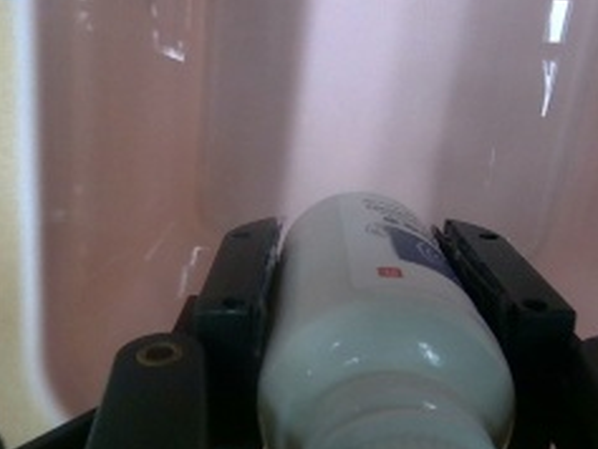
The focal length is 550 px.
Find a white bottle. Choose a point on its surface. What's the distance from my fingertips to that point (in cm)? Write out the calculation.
Where the fingertips would meet: at (347, 273), depth ≈ 11.2 cm
White bottle: at (384, 397), depth ≈ 6.2 cm
Ahead = object depth - fingertip depth = 6.2 - 11.2 = -5.0 cm
Right of the fingertips ≈ 0.0 cm
Down from the fingertips ≈ 1.1 cm
Total distance = sqrt(ahead^2 + right^2 + down^2) = sqrt((-5.0)^2 + 0.0^2 + 1.1^2) = 5.1 cm
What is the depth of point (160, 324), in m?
0.236
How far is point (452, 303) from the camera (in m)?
0.073
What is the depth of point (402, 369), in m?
0.066
